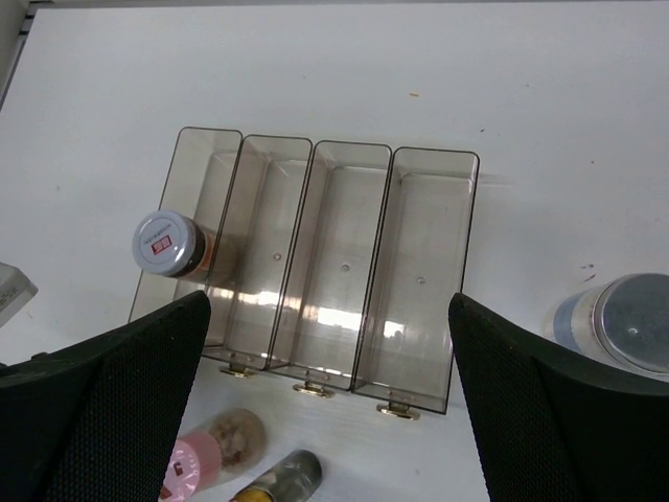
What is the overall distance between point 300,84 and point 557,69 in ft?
0.937

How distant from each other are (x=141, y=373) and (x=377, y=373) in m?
0.326

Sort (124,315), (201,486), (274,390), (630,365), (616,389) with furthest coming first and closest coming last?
(124,315) → (274,390) → (201,486) → (630,365) → (616,389)

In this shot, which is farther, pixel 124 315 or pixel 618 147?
pixel 124 315

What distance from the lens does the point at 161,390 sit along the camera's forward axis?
11.1 cm

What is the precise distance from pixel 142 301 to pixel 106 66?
352mm

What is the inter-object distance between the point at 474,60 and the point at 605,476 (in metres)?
0.468

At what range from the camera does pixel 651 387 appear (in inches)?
2.62

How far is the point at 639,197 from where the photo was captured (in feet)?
1.250

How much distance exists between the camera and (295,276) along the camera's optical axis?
17.50 inches

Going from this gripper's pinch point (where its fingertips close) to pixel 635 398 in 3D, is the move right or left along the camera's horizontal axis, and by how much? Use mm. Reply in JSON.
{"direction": "right", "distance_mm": 44}

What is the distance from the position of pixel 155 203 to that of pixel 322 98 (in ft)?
0.797

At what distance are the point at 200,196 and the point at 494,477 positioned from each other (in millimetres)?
461

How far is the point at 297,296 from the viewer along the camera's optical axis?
17.30 inches

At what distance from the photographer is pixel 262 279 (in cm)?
45.3

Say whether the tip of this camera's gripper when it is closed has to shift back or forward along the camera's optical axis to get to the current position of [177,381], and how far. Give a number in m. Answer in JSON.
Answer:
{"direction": "back", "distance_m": 0.028}

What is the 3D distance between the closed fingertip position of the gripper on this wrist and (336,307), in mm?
281

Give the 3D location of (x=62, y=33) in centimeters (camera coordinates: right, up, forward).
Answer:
(-42.8, 32.5, 61.7)

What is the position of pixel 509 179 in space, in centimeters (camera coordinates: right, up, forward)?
(16.7, 6.9, 41.3)

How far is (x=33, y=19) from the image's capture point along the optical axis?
2.096 ft

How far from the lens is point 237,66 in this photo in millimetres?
524

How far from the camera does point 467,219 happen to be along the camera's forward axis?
41.5 cm

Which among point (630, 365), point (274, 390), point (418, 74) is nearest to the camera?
point (630, 365)

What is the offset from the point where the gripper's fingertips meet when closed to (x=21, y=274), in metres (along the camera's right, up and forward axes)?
(-0.217, 0.001, 0.131)

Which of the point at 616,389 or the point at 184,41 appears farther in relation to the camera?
the point at 184,41

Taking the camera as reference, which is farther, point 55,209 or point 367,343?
point 55,209

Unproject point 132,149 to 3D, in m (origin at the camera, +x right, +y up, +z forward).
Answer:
(-0.278, 0.130, 0.535)
